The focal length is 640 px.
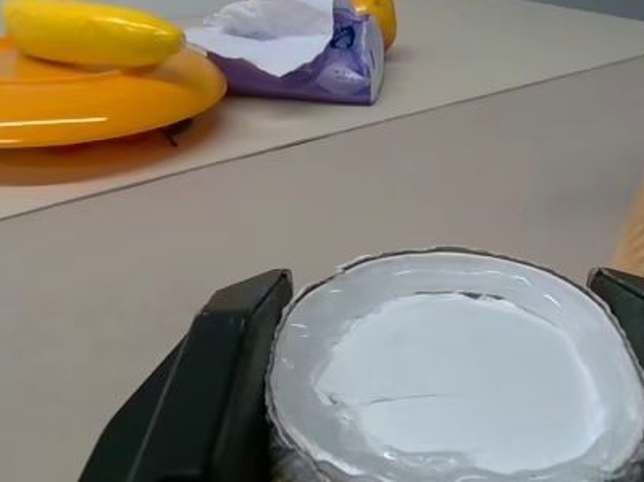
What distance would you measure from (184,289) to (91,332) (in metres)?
0.037

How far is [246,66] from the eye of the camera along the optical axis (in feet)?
1.400

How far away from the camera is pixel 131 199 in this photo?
0.314m

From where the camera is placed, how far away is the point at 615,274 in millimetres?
94

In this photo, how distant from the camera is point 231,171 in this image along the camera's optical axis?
343mm

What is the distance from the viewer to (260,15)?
44.6 cm

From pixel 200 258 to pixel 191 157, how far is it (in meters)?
0.114

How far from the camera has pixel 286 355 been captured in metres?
0.081

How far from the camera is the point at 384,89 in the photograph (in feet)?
1.549

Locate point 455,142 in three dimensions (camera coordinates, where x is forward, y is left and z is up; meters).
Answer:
(0.376, -0.080, 0.059)

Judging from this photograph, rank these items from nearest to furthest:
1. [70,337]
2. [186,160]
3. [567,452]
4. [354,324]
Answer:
1. [567,452]
2. [354,324]
3. [70,337]
4. [186,160]

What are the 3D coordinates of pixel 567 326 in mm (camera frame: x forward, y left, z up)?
(81, -32, -11)

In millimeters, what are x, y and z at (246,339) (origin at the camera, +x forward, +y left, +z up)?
(77, 9, -12)

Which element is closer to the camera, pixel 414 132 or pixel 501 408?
pixel 501 408

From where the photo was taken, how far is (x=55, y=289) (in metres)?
0.247

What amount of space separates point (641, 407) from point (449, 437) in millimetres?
23

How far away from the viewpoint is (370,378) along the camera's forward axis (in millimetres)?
77

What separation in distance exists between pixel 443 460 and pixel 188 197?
265 millimetres

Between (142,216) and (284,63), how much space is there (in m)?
0.161

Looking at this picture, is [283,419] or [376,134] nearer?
[283,419]

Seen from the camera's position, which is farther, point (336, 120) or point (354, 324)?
point (336, 120)

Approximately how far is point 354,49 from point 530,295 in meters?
0.377

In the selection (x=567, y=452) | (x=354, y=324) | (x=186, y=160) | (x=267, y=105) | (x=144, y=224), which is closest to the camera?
(x=567, y=452)
